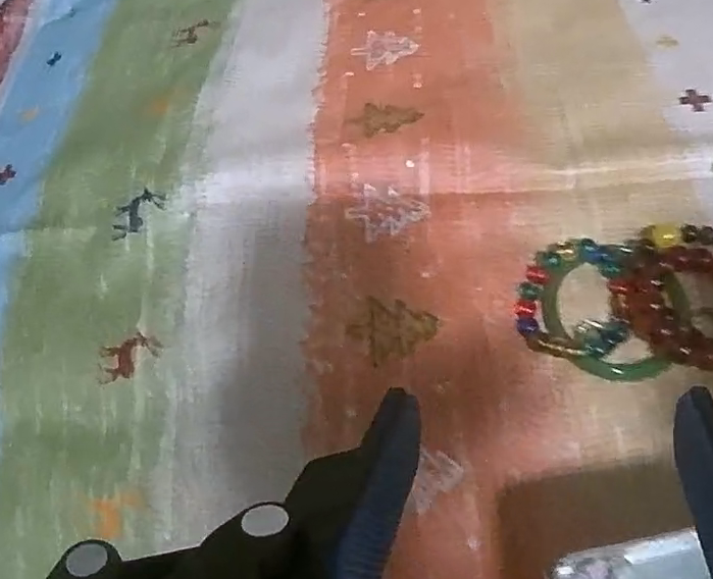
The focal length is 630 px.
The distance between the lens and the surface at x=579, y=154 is 33cm.
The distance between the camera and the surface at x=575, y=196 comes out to 31cm.
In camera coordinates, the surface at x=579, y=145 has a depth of 33cm.
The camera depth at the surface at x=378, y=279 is 31cm.
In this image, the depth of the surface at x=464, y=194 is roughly 32cm.
